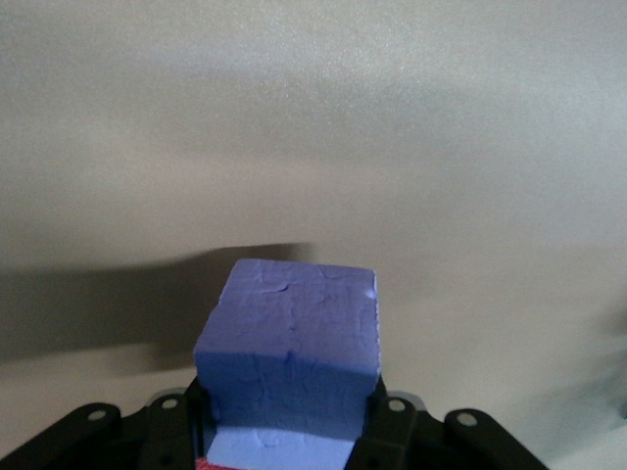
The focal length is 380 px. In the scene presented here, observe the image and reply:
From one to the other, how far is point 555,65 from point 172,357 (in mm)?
259

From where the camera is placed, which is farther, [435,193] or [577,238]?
[577,238]

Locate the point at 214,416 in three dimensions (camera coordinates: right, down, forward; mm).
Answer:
(-36, 62, 133)

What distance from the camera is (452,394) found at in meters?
0.30

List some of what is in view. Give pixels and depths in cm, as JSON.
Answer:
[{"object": "purple block", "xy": [289, 338], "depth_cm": 12.8}]

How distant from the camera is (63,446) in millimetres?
93

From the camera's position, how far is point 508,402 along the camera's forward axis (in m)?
0.35

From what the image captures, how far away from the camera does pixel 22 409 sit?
0.574ft

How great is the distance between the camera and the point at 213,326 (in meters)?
0.13

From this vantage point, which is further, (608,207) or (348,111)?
(608,207)

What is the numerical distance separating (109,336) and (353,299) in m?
0.12

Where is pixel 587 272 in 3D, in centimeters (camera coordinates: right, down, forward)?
(22.0, 2.7, 30.6)

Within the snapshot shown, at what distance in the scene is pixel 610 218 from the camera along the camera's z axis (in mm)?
287

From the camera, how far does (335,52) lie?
161 mm

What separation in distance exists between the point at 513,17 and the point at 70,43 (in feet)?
0.64

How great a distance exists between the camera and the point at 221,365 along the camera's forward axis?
0.12 metres

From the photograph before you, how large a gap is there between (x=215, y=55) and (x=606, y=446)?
64.2 centimetres
